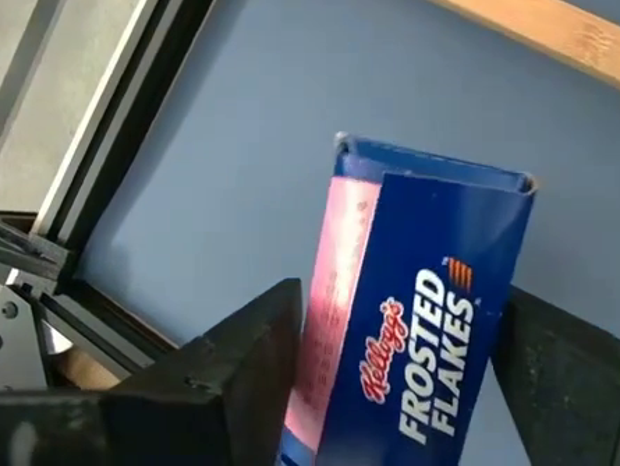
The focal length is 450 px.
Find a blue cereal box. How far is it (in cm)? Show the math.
Location: (427, 212)
Edges: (309, 298), (495, 333)
Size in the image = √((495 - 309)² + (333 - 298)²) = 189 px
Actual size ≈ 3.7 cm
Depth = focal length · actual size / size in the image = 450 · 3.7 / 189 = 8.8 cm
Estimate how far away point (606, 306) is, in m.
0.190
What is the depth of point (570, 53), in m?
0.184
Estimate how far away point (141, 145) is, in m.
0.243
